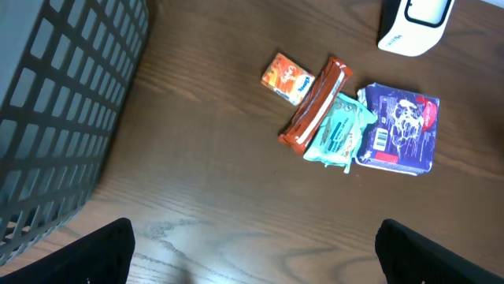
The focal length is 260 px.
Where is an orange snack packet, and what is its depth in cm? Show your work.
Location: (286, 78)
Edges: (269, 67), (307, 92)
Size in the image = sqrt((307 - 269)**2 + (92 - 67)**2) = 45 px
Actual size ~ 7.4 cm
Distance = focal length * actual size / size in the image = 260 * 7.4 / 45 = 42.8 cm
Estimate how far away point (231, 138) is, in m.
0.425
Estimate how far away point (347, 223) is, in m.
0.442
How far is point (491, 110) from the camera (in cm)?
49.8
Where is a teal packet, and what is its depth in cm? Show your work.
Location: (335, 146)
Edges: (325, 165), (361, 97)
Size in the image = sqrt((361 - 325)**2 + (165 - 97)**2) = 77 px
Actual size ~ 13.2 cm
Distance = focal length * actual size / size in the image = 260 * 13.2 / 77 = 44.6 cm
